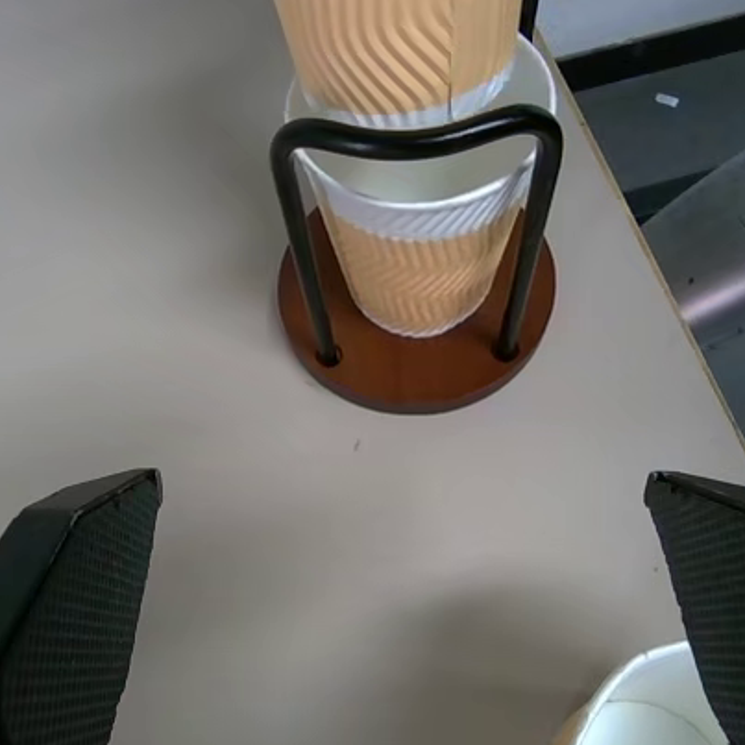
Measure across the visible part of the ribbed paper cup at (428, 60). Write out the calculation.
True size ≈ 5.0 cm
Endpoints: (294, 60), (512, 60)
Size in pixels = 512 - 294 = 218 px
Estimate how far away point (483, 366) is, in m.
0.257
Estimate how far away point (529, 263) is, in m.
0.210
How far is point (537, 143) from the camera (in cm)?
16.7
